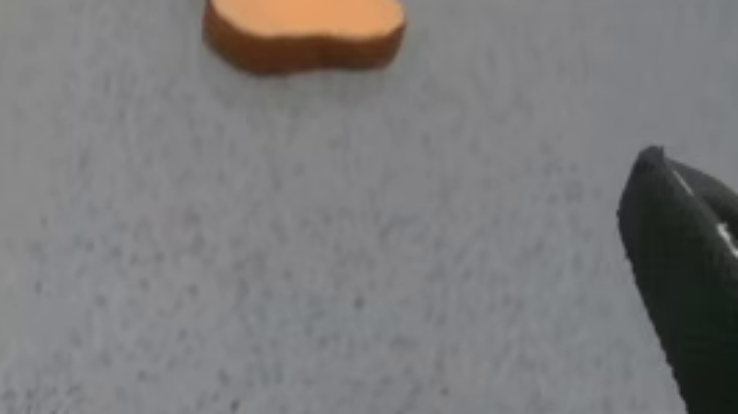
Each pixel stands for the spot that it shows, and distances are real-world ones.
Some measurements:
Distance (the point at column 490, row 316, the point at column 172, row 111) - 16.1cm.
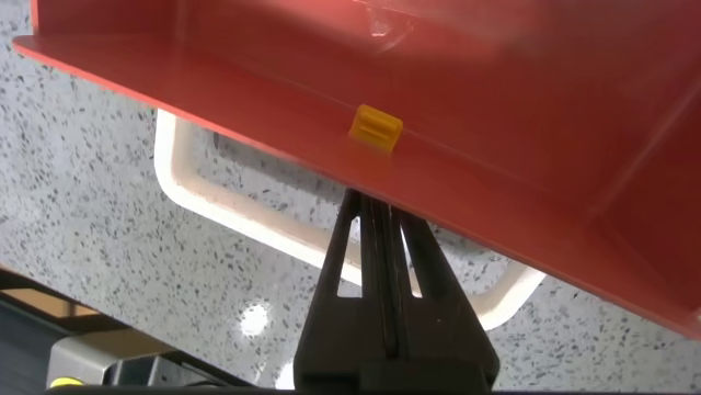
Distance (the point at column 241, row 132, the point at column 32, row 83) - 16.1cm.
